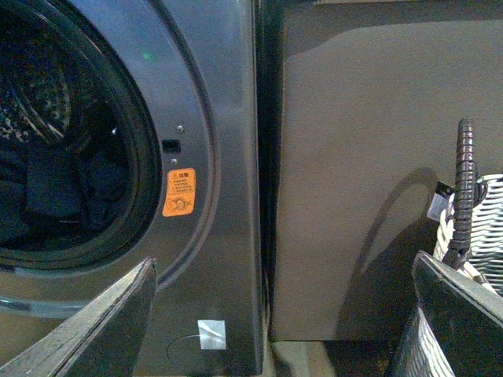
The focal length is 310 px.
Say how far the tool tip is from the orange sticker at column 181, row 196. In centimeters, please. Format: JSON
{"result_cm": 27}

